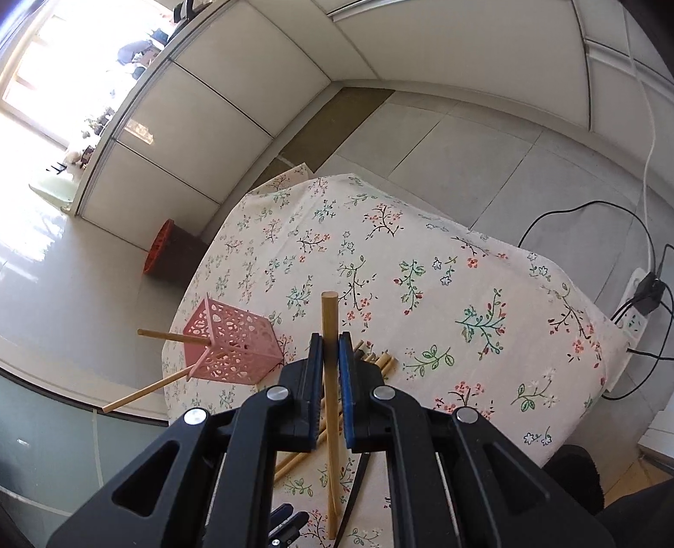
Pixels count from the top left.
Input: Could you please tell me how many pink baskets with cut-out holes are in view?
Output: There is one pink basket with cut-out holes.
Input: Depth check: which is nearer the camera, the surface at (490, 86) or the wooden chopstick at (330, 406)? Answer in JSON.
Output: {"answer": "wooden chopstick at (330, 406)"}
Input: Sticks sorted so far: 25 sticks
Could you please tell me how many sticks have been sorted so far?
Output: 25 sticks
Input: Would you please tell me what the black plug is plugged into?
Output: The black plug is in the white power strip.
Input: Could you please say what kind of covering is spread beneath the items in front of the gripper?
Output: A white floral cloth
Input: At what distance from the camera does the surface at (377, 240) appear in metres? Answer in JSON.
Output: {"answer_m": 0.292}
